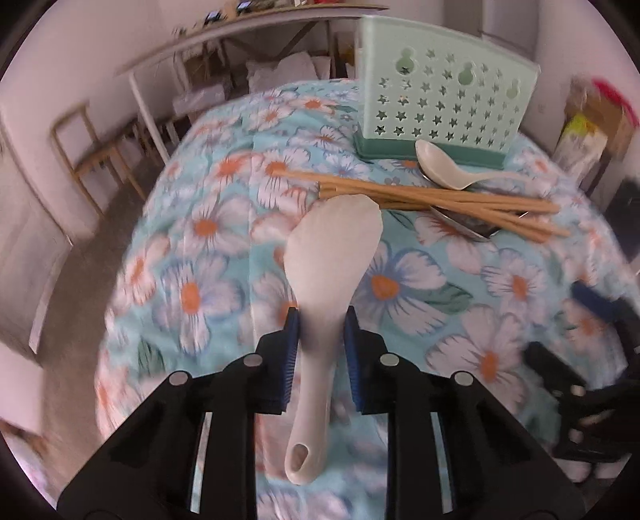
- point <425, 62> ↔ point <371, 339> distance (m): 0.210
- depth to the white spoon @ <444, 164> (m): 0.199
